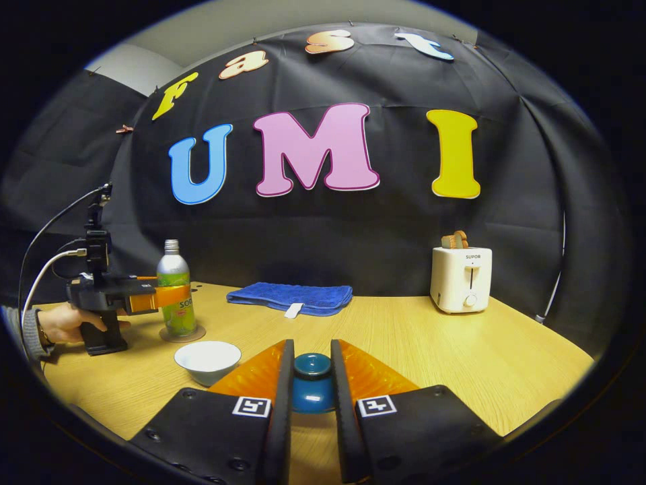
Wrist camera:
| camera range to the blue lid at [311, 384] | 93 mm |
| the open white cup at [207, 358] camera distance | 199 mm |
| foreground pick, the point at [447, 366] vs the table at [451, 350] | the point at [447, 366] |
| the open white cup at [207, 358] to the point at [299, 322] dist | 271 mm |
